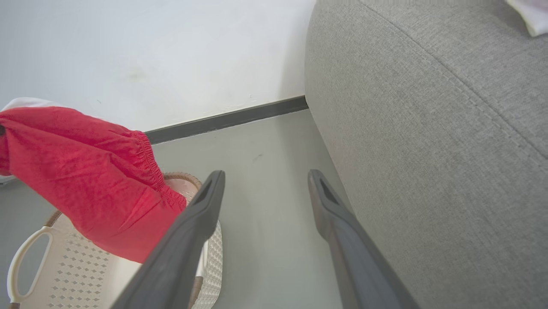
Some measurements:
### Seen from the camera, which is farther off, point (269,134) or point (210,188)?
point (269,134)

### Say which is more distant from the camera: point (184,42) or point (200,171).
point (200,171)

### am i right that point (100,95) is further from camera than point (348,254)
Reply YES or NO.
YES

